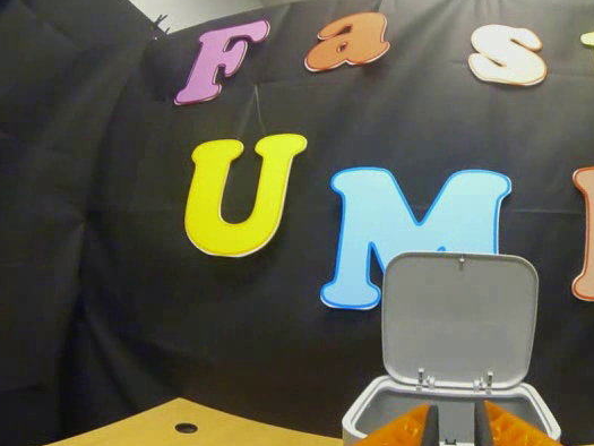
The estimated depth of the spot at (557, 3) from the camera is 0.659 meters.
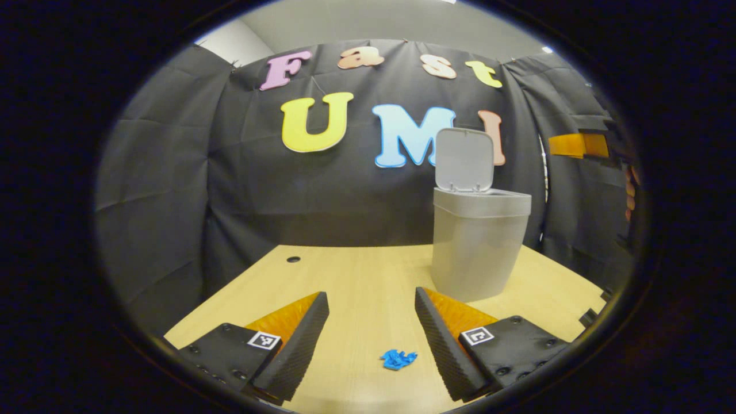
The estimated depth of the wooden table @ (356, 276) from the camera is 0.570 meters.
